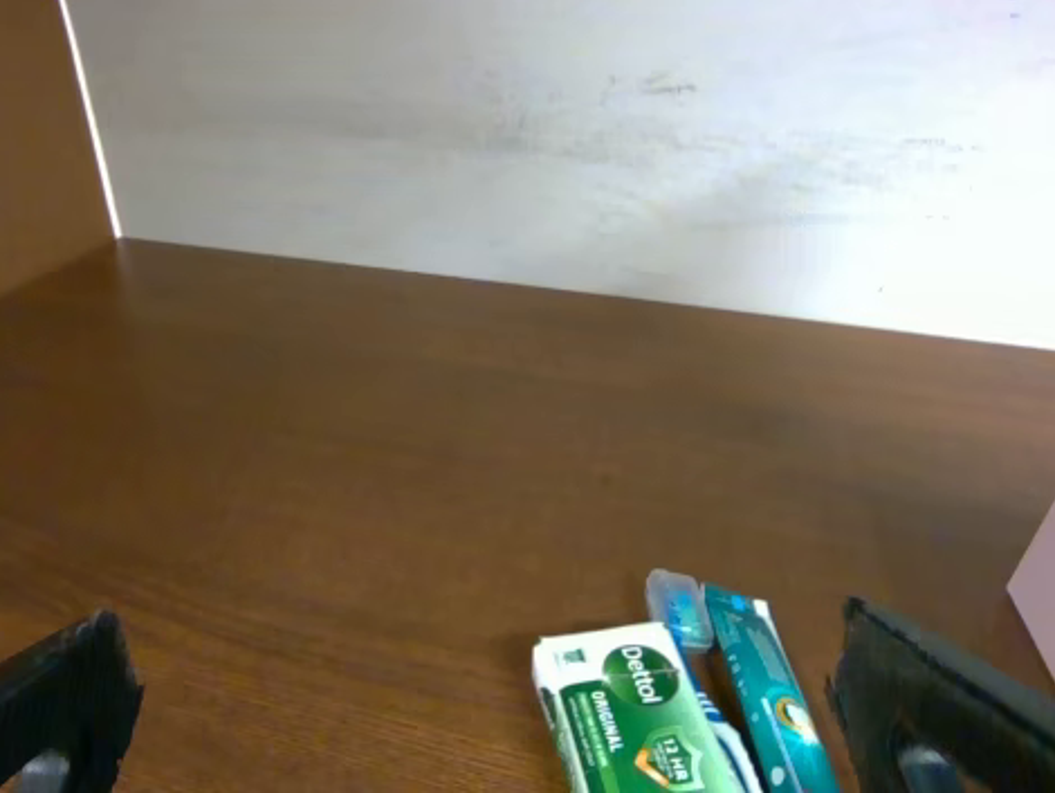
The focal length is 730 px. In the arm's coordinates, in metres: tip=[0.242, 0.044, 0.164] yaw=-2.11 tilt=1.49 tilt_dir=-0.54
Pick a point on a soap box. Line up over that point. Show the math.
Soap box: at (636, 744)
Spot straight below the gripper: below the image
Gap right in the image: about 0.052 m
Gap up in the image: about 0.080 m
Image right, in the arm's axes = (cos(yaw), sin(yaw)) = (cos(-2.11), sin(-2.11)) = (-0.513, -0.858)
Image up, in the arm's axes = (-sin(yaw), cos(yaw)) = (0.858, -0.513)
Move = gap right * image right + gap up * image up = 0.052 * (-0.513, -0.858) + 0.080 * (0.858, -0.513) = (0.042, -0.086) m
Goal = tip + move = (0.242, 0.044) + (0.042, -0.086) = (0.284, -0.042) m
Length of the move = sqrt(0.042^2 + (-0.086)^2) = 0.096 m
Lined up before moving (within 0.02 m)? 0.096 >= 0.02, so no
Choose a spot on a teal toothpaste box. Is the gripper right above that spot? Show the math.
Teal toothpaste box: at (791, 751)
Spot straight below the gripper: below the image
Gap right in the image: about 0.107 m
Gap up in the image: about 0.085 m
Image right, in the arm's axes = (cos(yaw), sin(yaw)) = (cos(-2.11), sin(-2.11)) = (-0.513, -0.858)
Image up, in the arm's axes = (-sin(yaw), cos(yaw)) = (0.858, -0.513)
Move = gap right * image right + gap up * image up = 0.107 * (-0.513, -0.858) + 0.085 * (0.858, -0.513) = (0.018, -0.135) m
Goal = tip + move = (0.242, 0.044) + (0.018, -0.135) = (0.260, -0.091) m
Length of the move = sqrt(0.018^2 + (-0.135)^2) = 0.136 m
Lined up (within 0.02 m)? 0.136 >= 0.02, so no
